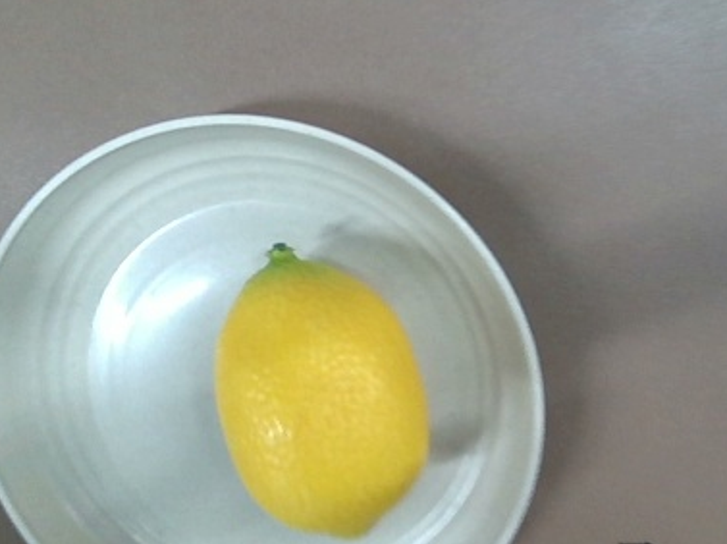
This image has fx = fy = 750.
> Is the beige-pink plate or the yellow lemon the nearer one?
yellow lemon
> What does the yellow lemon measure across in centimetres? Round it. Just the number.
7
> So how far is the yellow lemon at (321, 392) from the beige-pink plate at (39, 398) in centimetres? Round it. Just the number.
13
